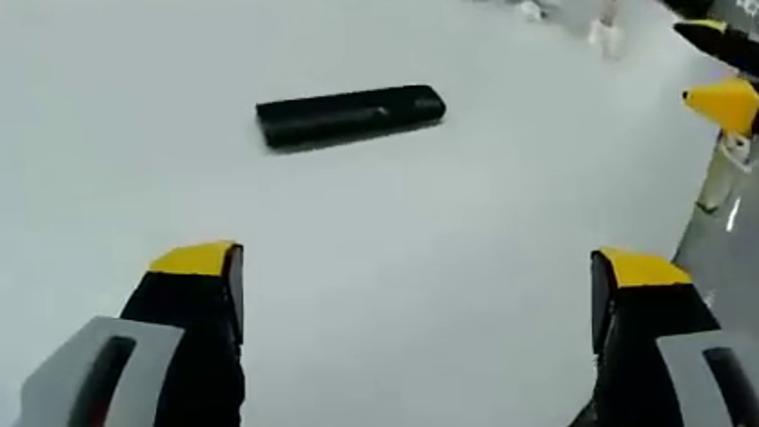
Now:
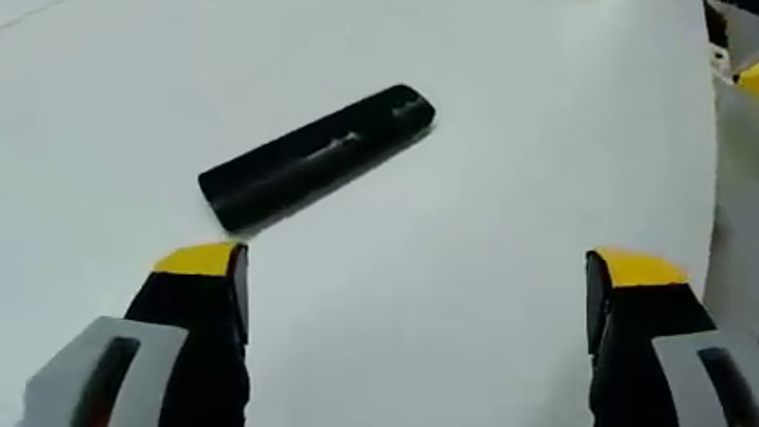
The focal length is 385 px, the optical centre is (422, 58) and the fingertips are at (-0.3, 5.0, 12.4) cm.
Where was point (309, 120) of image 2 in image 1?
[348, 91]
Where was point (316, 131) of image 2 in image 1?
[352, 99]
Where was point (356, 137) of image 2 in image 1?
[383, 111]
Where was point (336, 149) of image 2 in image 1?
[365, 115]
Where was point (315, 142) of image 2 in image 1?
[349, 105]
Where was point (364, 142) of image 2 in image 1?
[387, 116]
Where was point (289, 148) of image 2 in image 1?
[328, 104]
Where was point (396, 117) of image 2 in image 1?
[417, 106]
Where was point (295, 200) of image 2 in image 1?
[323, 139]
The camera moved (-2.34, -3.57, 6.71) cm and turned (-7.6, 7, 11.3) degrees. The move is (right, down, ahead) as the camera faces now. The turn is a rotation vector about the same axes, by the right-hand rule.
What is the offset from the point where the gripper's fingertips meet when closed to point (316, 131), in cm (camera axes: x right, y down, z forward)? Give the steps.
In image 1: (352, 99)
Lens distortion: small
Corrected for the turn = (352, 99) rotated by (7.6, -7, -11.3) degrees = (308, 66)
Parallax in y = 66 - 131 = -65 px
Pixels from centre = 66 - 58 = 8 px
Depth = (focal length × move down - pixels from centre × move ahead) / parallax = (385 × (-3.57) - 8 × 6.71) / (-65) = (-1374.45 - 53.68) / (-65) = -1428.13 / (-65) = 22.0 cm
Right of the camera ≈ -6.4 cm
Down from the camera ≈ 4.3 cm
Offset = (right, down, depth) - fingertips = (-6.4, 4.3, 22.0) - (-0.3, 5.0, 12.4) = (-6.1, -0.7, 9.6) cm
If I closed now, would that point be between the fingertips? no
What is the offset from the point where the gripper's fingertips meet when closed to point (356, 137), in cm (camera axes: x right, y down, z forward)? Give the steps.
In image 1: (383, 111)
Lens distortion: small
Corrected for the turn = (383, 111) rotated by (7.6, -7, -11.3) degrees = (342, 72)
Parallax in y = 72 - 137 = -65 px
Pixels from centre = 72 - 58 = 14 px
Depth = (focal length × move down - pixels from centre × move ahead) / parallax = (385 × (-3.57) - 14 × 6.71) / (-65) = (-1374.45 - 93.94) / (-65) = -1468.39 / (-65) = 22.6 cm
Right of the camera ≈ -4.0 cm
Down from the camera ≈ 4.7 cm
Offset = (right, down, depth) - fingertips = (-4.0, 4.7, 22.6) - (-0.3, 5.0, 12.4) = (-3.7, -0.3, 10.2) cm
If I closed now, would that point be between the fingertips? no
